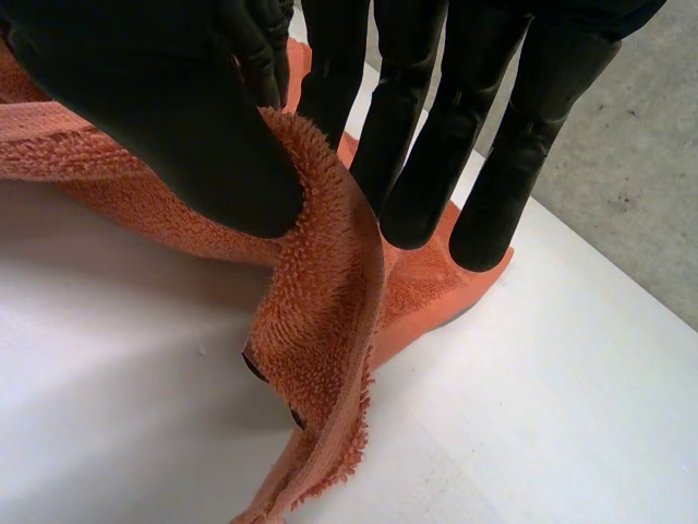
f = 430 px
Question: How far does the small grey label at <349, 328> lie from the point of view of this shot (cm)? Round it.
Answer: no small grey label in view

Question: depth of pixel <338, 26>
I need it in cm. Round it.
Answer: approx. 13 centimetres

